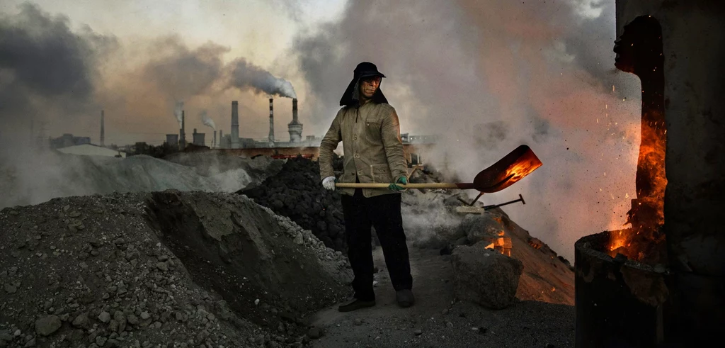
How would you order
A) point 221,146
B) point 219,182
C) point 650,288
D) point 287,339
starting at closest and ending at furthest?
point 650,288
point 287,339
point 219,182
point 221,146

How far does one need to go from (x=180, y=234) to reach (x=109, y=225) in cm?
79

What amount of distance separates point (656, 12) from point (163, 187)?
12.7 meters

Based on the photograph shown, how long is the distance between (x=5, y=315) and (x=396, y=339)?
2894 mm

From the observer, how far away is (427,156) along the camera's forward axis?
16.2 metres

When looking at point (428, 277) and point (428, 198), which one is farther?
point (428, 198)

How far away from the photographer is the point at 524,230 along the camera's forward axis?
13.4 meters

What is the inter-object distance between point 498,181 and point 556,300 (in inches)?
183

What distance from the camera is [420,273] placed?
634cm

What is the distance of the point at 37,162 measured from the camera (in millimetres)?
10297

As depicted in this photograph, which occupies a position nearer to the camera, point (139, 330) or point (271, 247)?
point (139, 330)

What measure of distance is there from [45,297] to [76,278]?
0.82ft

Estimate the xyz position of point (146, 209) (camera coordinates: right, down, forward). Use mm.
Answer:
(-2206, 362, 5148)

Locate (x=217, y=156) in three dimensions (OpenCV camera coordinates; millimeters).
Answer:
(-4974, -605, 17203)

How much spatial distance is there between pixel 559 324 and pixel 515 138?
11.0 meters

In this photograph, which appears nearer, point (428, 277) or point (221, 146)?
point (428, 277)

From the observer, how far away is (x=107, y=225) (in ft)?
15.2

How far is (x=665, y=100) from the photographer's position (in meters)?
2.54

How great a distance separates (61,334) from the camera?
3.49m

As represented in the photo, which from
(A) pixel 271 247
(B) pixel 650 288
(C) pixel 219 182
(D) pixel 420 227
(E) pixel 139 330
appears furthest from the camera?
(C) pixel 219 182

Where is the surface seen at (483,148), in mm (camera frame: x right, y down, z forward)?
(3503, -735, 14516)

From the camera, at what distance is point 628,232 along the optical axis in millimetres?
3455

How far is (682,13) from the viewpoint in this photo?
8.14 feet
